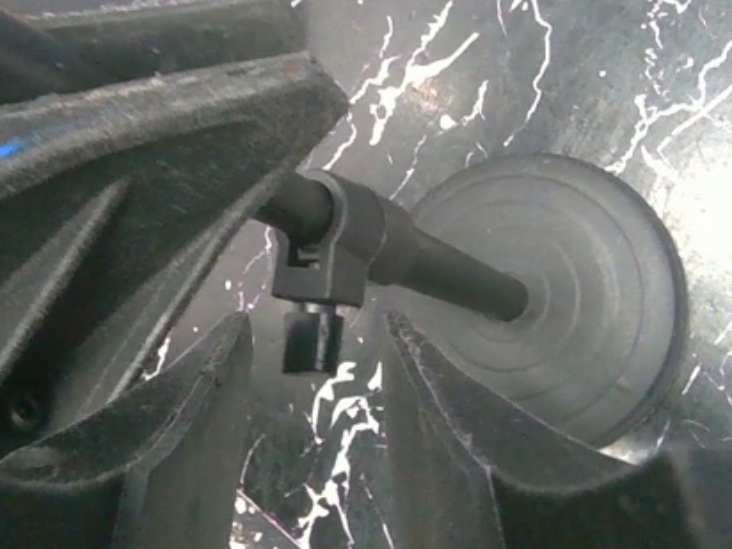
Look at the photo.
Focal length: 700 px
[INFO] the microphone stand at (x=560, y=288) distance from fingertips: 12.9 cm.
